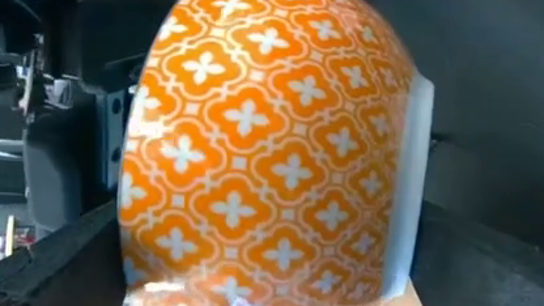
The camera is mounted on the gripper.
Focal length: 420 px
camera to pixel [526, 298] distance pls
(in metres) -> About 0.070 metres from the camera.
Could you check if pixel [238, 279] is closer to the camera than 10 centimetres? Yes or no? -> yes
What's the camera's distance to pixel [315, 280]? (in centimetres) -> 8.1 centimetres or so.
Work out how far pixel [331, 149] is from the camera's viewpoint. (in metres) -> Maybe 0.078 metres.
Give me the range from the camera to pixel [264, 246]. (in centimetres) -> It's roughly 7.7 centimetres from the lens.
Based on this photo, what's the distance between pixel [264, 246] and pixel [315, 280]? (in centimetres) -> Roughly 1.2 centimetres in a straight line.
